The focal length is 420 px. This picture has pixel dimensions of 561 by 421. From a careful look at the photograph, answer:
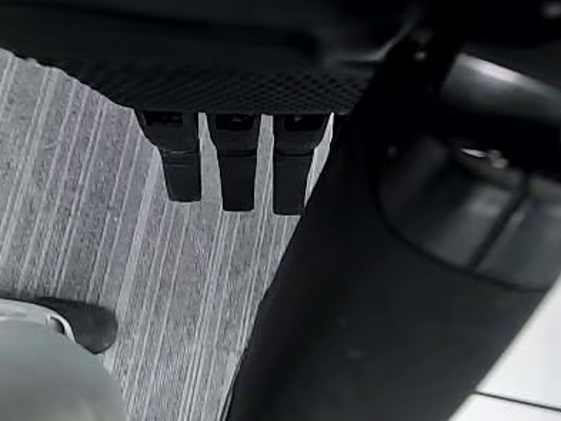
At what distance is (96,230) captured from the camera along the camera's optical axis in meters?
0.586

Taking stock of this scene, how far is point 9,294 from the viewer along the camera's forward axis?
1.714ft

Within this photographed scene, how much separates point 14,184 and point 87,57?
58.8 centimetres

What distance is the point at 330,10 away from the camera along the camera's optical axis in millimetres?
52

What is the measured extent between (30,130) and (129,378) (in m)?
0.367

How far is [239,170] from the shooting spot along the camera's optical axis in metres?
0.161

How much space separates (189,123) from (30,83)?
0.583m

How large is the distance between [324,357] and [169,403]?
60.2 centimetres

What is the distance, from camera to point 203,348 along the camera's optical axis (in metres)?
0.618

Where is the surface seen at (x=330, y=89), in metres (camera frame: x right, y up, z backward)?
(0.009, 0.022, -0.080)

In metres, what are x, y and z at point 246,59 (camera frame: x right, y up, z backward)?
(-0.005, 0.022, -0.063)

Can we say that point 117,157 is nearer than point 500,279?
No

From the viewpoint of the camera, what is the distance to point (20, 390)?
0.395 feet

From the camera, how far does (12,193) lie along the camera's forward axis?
0.552 meters

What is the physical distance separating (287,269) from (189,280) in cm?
59.0

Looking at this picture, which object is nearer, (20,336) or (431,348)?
(431,348)

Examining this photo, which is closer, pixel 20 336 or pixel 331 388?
pixel 331 388

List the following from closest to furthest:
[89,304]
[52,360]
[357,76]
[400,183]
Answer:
[400,183] < [357,76] < [52,360] < [89,304]

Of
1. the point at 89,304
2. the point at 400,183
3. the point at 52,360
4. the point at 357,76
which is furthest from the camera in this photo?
the point at 89,304

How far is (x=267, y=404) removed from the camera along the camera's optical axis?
0.068 m

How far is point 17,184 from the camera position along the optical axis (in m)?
0.557

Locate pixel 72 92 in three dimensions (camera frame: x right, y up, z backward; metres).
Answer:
(-0.297, 0.169, -0.608)

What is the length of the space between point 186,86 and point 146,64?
0.013m
